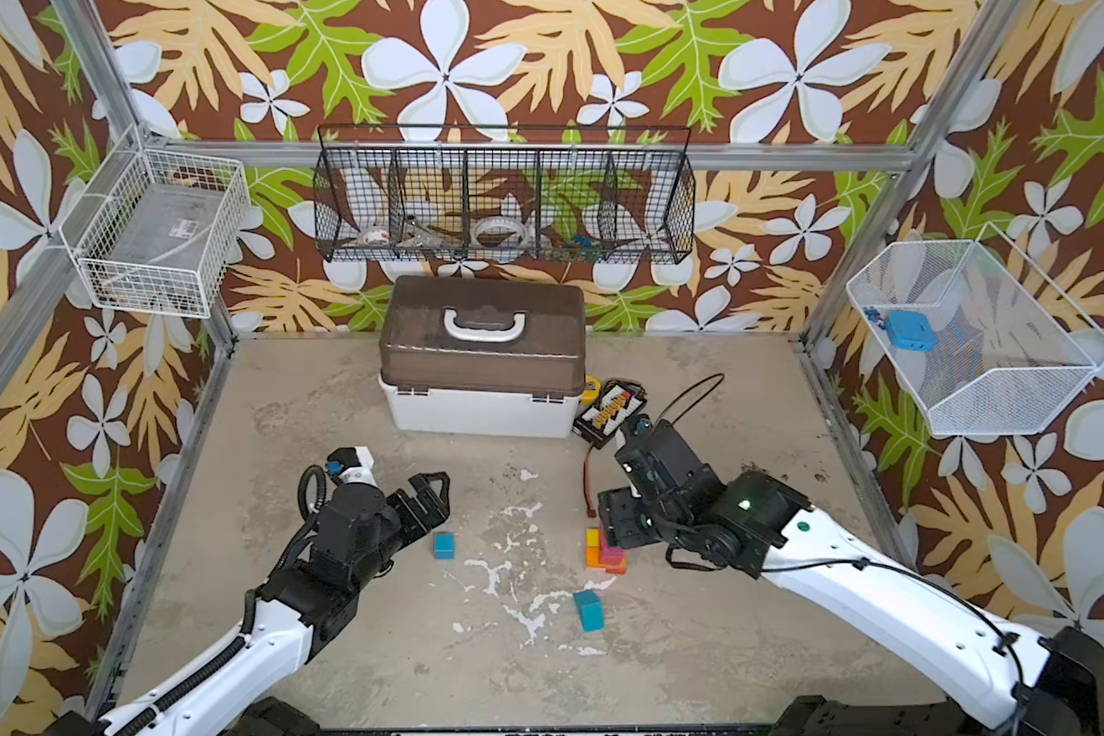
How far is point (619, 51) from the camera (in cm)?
84.7
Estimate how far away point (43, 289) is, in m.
0.709
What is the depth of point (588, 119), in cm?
92.1
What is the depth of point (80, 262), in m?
0.753
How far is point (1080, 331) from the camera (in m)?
0.690
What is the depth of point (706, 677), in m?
0.833
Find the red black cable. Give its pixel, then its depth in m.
(589, 450), 1.050 m
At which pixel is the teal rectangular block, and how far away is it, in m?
(590, 609), 0.877 m
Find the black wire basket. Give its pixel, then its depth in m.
(396, 192), 0.980 m
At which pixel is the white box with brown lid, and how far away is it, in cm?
(457, 355), 90.8 cm
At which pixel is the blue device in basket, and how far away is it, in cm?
(908, 330), 87.4 cm
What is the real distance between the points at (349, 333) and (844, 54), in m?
0.949
